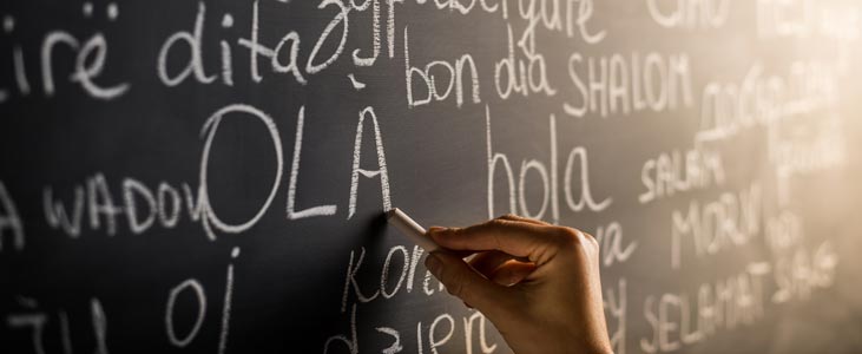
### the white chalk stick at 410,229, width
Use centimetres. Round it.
1 cm.

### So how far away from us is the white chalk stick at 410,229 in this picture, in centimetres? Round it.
73 cm.

